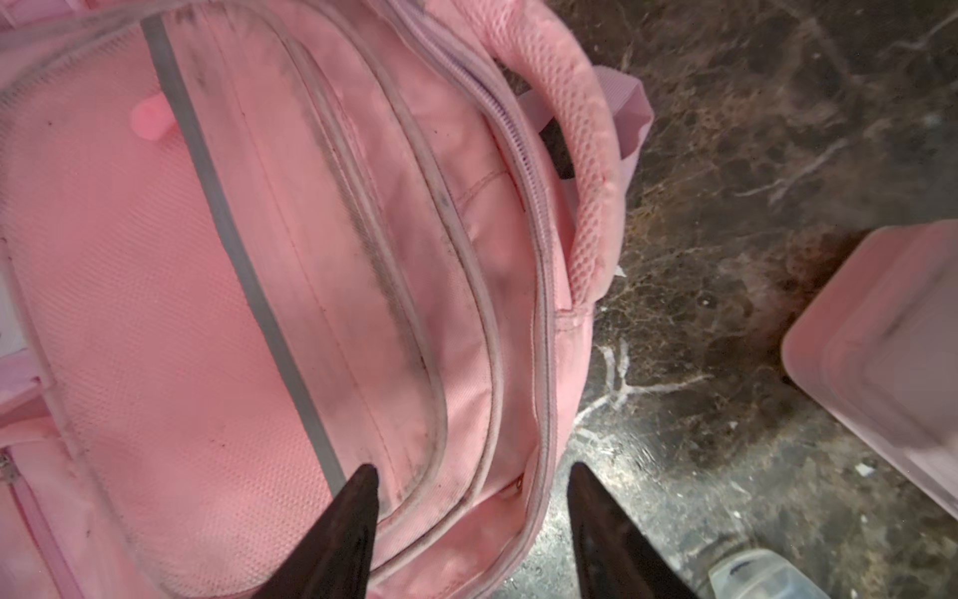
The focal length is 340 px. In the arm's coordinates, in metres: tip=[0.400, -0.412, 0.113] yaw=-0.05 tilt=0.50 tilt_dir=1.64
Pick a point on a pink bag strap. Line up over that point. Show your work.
Pink bag strap: pixel (524, 34)
Spot straight below the gripper: (473, 422)
Offset right in the image ~ 0.020 m
Offset up in the image ~ 0.139 m
Image right, in the arm's axes = (cos(yaw), sin(yaw)) = (cos(-0.05), sin(-0.05)) = (0.999, -0.050)
Image up, in the arm's axes = (-sin(yaw), cos(yaw)) = (0.050, 0.999)
Move = offset right * image right + offset up * image up = 0.020 * (0.999, -0.050) + 0.139 * (0.050, 0.999) = (0.027, 0.138) m
Target = tip + move = (0.400, -0.412) + (0.027, 0.138) = (0.427, -0.274) m
Length of the move = sqrt(0.027**2 + 0.138**2) = 0.141 m
Already lined up (within 0.02 m)? 0.141 >= 0.02, so no
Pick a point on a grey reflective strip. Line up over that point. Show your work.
Grey reflective strip: pixel (161, 51)
Spot straight below the gripper: (473, 422)
Offset right in the image ~ -0.123 m
Offset up in the image ~ 0.140 m
Image right, in the arm's axes = (cos(yaw), sin(yaw)) = (cos(-0.05), sin(-0.05)) = (0.999, -0.050)
Image up, in the arm's axes = (-sin(yaw), cos(yaw)) = (0.050, 0.999)
Move = offset right * image right + offset up * image up = -0.123 * (0.999, -0.050) + 0.140 * (0.050, 0.999) = (-0.116, 0.146) m
Target = tip + move = (0.400, -0.412) + (-0.116, 0.146) = (0.284, -0.266) m
Length of the move = sqrt((-0.116)**2 + 0.146**2) = 0.186 m
Already lined up (within 0.02 m)? 0.186 >= 0.02, so no
